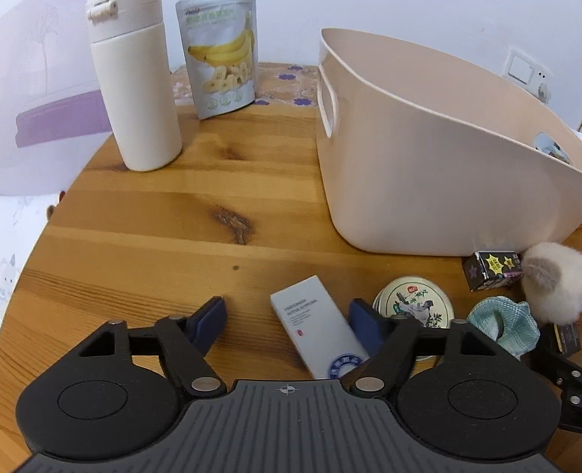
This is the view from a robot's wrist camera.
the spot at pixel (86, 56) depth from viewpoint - 32.2cm.
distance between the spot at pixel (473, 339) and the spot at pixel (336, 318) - 8.1cm.
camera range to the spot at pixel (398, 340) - 8.2cm.
